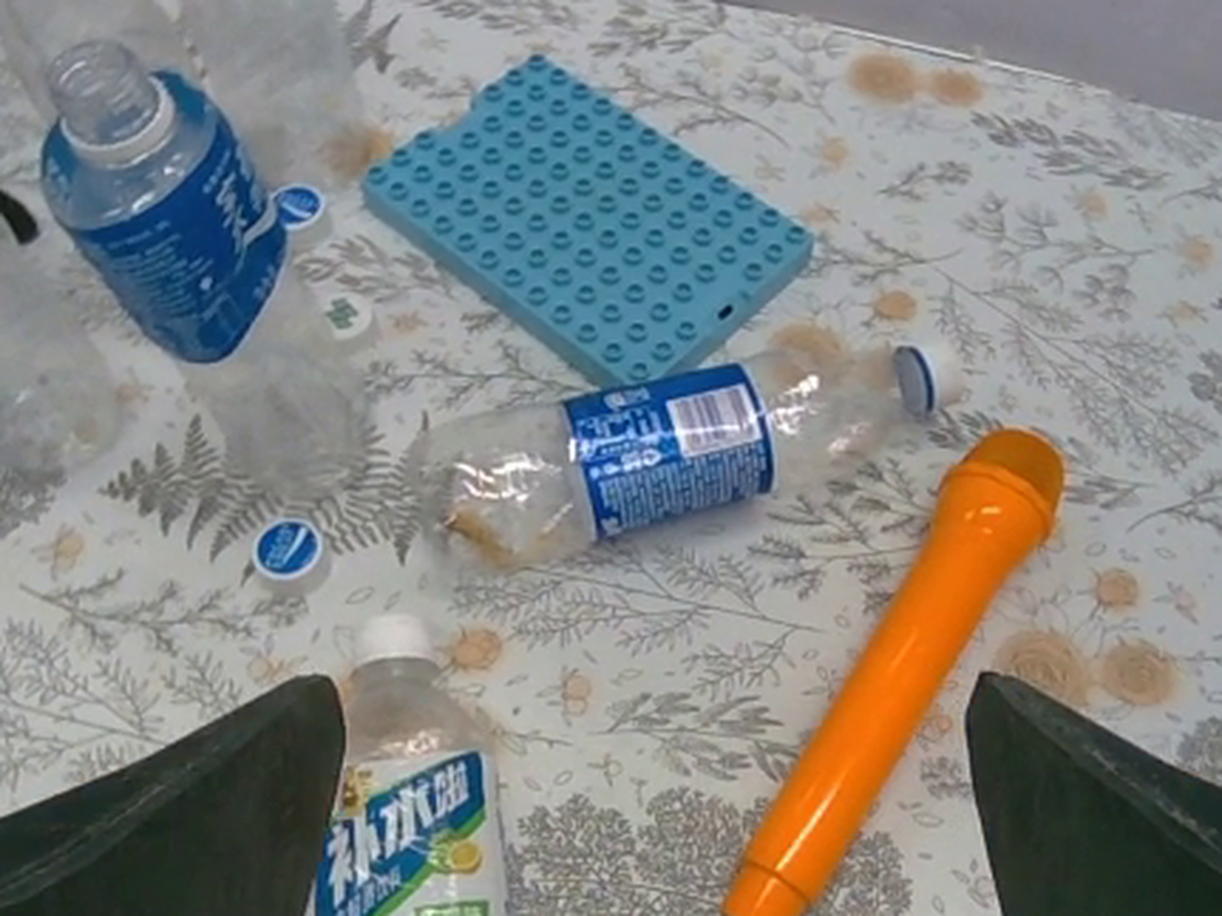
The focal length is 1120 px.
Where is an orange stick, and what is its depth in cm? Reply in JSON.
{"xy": [999, 494], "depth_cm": 44.6}
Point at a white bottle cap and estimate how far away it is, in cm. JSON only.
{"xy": [287, 551], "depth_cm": 45.8}
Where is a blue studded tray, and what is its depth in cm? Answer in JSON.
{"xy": [579, 219], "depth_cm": 53.9}
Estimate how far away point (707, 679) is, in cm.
45.5
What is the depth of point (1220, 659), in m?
0.466
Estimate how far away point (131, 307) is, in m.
0.357
